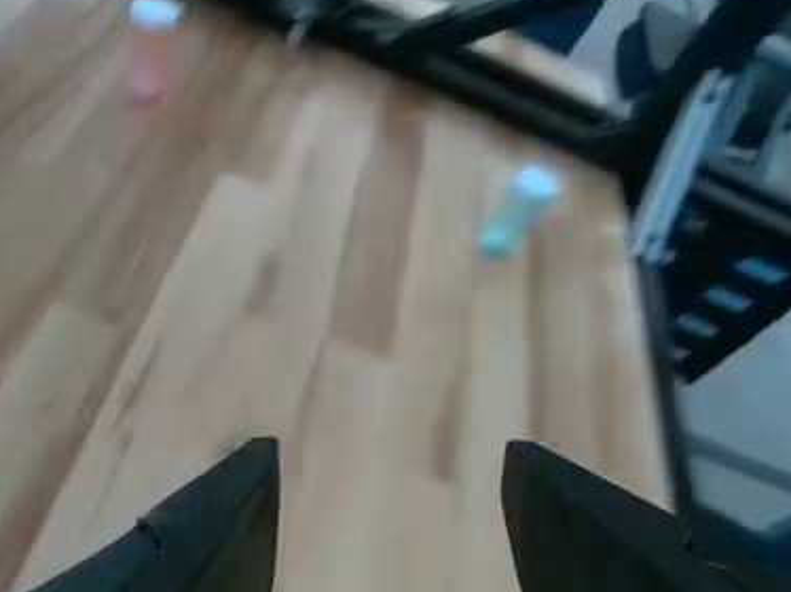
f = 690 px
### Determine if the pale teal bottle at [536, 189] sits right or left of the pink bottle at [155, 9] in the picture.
Right

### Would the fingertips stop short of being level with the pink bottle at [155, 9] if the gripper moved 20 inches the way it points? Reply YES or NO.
NO

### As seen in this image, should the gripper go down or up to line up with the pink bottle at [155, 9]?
Up

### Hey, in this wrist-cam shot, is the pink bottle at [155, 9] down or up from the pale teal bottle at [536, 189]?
Up

